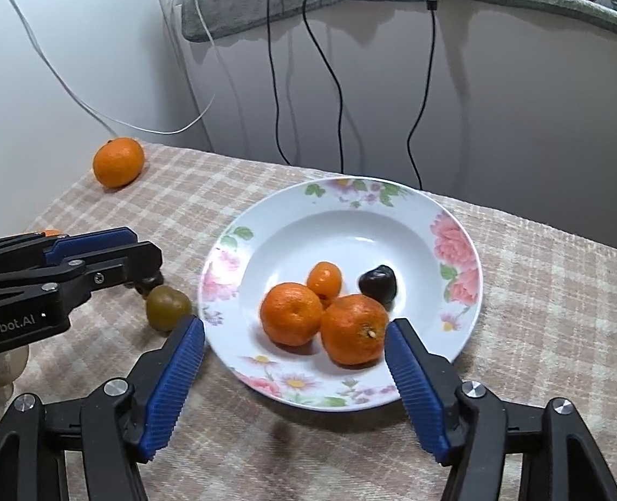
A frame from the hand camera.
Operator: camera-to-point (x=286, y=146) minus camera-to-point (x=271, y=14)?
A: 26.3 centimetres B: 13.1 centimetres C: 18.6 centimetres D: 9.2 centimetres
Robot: C
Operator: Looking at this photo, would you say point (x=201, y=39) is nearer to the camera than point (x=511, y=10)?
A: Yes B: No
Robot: B
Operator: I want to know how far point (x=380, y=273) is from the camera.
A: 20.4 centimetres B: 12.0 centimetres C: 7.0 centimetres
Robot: A
